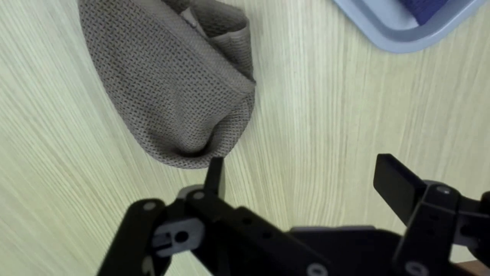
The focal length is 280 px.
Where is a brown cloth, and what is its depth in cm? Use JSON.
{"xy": [169, 45], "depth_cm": 24.9}
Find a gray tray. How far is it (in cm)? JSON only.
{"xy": [381, 17], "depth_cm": 27.9}
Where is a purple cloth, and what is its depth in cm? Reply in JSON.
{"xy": [424, 10], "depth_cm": 27.5}
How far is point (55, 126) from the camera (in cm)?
34.6
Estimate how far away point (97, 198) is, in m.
0.42
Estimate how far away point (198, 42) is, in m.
0.25
